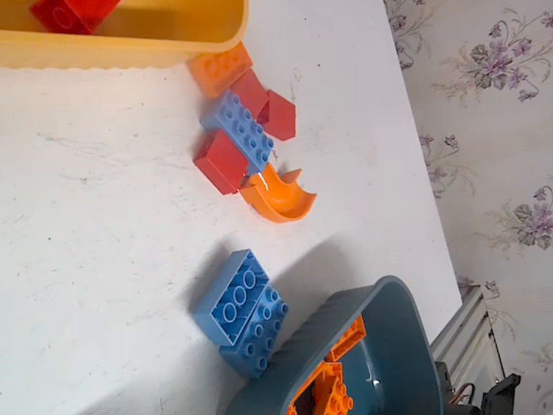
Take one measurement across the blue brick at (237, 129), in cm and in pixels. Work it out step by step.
Physical size ≈ 6.6 cm
Edge pixels: (212, 104), (268, 160)
Size in pixels = √((268 − 212)² + (160 − 104)²) = 79 px
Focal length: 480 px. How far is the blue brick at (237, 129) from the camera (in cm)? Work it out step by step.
Depth = focal length × physical size ÷ size in pixels = 480 × 6.6 ÷ 79 = 40.1 cm
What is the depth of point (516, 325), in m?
0.78
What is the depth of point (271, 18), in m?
0.49
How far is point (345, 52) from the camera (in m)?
0.59
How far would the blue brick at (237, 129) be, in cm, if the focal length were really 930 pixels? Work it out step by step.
Depth = focal length × physical size ÷ size in pixels = 930 × 6.6 ÷ 79 = 77.7 cm
